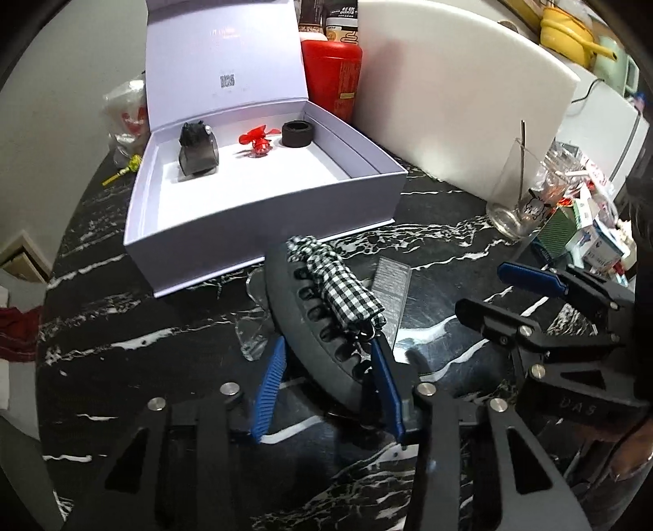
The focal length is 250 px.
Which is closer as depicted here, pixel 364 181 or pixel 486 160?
pixel 364 181

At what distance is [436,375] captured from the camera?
15.2 centimetres

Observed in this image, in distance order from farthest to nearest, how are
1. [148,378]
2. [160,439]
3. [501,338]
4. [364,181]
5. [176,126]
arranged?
[176,126], [364,181], [148,378], [501,338], [160,439]

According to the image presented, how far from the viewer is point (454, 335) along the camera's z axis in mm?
171

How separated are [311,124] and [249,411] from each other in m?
0.343

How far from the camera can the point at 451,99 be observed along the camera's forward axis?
22.0 cm

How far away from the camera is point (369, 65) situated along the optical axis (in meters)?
0.275

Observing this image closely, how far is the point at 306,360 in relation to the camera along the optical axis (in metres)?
0.120

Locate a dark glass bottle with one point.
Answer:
(199,151)

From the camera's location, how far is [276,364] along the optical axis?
0.100m

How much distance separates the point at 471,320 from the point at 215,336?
0.162 m

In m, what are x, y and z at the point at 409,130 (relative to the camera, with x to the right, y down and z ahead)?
(0.115, -0.201, 0.289)

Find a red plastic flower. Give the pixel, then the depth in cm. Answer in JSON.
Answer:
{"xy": [257, 143], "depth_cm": 27.1}

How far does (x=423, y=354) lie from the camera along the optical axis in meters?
0.161

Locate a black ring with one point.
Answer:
(298,133)

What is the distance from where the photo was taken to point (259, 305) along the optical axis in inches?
6.73

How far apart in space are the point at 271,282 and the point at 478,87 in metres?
0.310

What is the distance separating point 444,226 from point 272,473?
267 mm

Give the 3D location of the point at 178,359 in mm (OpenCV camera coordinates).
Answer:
(-99, 56, 141)

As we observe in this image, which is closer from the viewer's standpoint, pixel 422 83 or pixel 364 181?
pixel 364 181

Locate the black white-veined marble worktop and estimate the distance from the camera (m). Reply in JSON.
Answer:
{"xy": [163, 327], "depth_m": 0.152}

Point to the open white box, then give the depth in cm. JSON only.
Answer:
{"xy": [261, 221], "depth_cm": 16.4}

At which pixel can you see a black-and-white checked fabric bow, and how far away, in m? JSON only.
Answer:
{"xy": [344, 291], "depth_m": 0.133}
